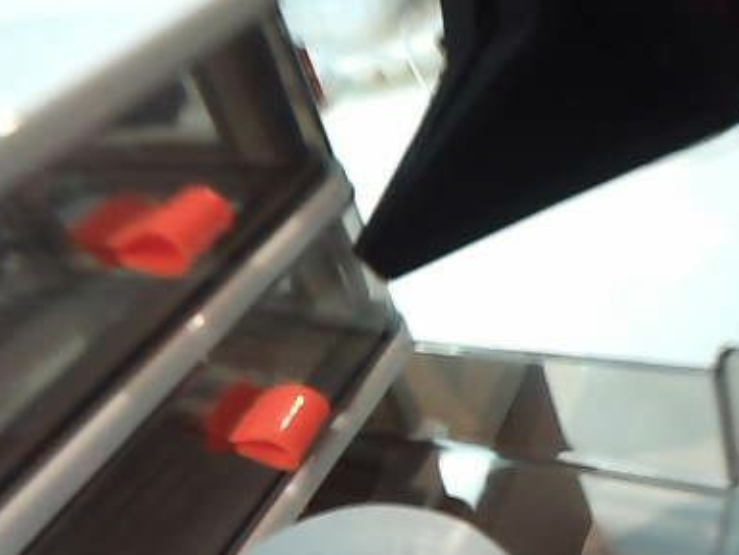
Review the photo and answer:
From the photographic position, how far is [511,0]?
0.187 metres

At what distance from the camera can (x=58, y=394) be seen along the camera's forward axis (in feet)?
0.525

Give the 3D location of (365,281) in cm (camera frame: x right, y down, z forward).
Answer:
(-0.1, 0.1, 23.1)

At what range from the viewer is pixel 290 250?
0.651ft

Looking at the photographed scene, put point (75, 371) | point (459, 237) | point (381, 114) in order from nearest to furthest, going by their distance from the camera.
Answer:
1. point (75, 371)
2. point (459, 237)
3. point (381, 114)

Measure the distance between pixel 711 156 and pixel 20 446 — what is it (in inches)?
18.44

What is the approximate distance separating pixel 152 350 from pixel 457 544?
80mm

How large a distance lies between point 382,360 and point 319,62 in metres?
0.665

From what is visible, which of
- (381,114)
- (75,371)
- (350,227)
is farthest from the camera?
(381,114)

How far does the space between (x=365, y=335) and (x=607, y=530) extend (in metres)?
0.162

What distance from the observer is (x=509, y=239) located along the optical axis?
0.521m

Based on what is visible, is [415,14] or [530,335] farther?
[415,14]

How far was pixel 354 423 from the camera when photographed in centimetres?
21.7

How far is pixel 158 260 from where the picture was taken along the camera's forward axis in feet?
0.545

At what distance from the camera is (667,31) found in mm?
168

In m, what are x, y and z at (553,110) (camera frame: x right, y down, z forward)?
(0.038, -0.035, 0.178)

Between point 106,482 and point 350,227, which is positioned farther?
point 350,227

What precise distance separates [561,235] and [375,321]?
29.8 centimetres

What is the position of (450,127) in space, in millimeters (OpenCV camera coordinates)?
(17, -32, 185)

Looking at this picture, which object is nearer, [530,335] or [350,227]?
[350,227]

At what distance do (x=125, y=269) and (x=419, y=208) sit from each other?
0.062 metres

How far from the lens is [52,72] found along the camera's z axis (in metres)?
0.164

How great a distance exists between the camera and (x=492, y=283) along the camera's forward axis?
0.490m
